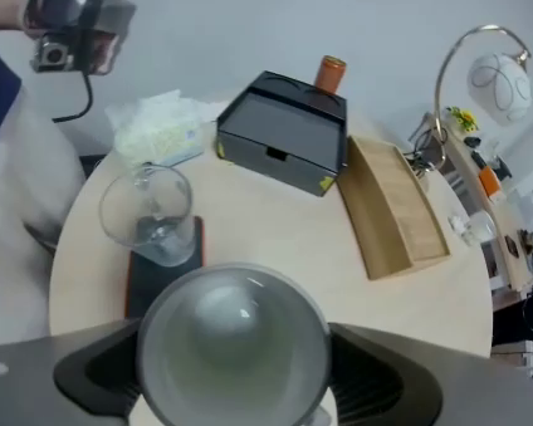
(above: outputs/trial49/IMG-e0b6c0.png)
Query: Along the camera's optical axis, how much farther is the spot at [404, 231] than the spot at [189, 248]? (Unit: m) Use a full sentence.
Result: Seen from the camera, the spot at [404, 231] lies further off than the spot at [189, 248] by about 0.033 m.
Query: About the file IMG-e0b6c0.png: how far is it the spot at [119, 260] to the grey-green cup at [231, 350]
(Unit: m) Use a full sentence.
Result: The estimated distance from the grey-green cup at [231, 350] to the spot at [119, 260] is 0.214 m.
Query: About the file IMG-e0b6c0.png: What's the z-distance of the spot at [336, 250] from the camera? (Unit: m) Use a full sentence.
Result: The spot at [336, 250] appears at a camera distance of 0.280 m.
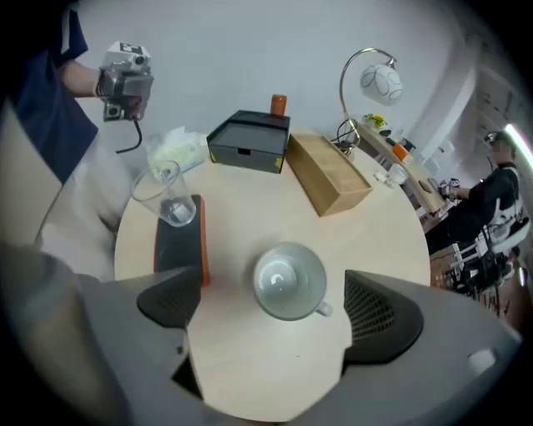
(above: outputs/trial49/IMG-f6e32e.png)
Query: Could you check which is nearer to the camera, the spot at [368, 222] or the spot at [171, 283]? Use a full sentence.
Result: Depth-wise, of the spot at [368, 222] and the spot at [171, 283], the nearer is the spot at [171, 283].
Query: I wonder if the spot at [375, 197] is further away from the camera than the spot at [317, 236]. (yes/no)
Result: yes
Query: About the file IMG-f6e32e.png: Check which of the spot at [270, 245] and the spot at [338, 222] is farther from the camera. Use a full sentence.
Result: Out of the spot at [270, 245] and the spot at [338, 222], the one further from the camera is the spot at [338, 222].
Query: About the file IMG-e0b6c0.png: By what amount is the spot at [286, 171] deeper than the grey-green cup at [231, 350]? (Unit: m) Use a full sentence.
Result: Compared with the grey-green cup at [231, 350], the spot at [286, 171] is farther from the lens by 0.218 m.
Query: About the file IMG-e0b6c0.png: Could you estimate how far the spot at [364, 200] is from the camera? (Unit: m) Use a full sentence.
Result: The camera is separated from the spot at [364, 200] by 0.290 m.
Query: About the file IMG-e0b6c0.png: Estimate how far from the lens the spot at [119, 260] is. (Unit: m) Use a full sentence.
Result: The spot at [119, 260] has a depth from the camera of 0.201 m.
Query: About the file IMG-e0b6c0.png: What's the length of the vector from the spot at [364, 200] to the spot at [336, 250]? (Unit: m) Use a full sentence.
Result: Measured in 3D, the distance from the spot at [364, 200] to the spot at [336, 250] is 0.090 m.
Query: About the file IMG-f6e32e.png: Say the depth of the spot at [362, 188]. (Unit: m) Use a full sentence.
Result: The spot at [362, 188] appears at a camera distance of 0.247 m.
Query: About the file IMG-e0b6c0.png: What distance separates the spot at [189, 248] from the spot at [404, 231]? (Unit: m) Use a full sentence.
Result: The 3D distance between the spot at [189, 248] and the spot at [404, 231] comes to 0.272 m.
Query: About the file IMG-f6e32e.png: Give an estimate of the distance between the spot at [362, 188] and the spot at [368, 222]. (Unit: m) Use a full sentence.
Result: The vector from the spot at [362, 188] to the spot at [368, 222] has a length of 0.106 m.
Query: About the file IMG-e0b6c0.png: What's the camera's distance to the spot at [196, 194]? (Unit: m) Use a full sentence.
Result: From where the picture was taken, the spot at [196, 194] is about 0.279 m away.
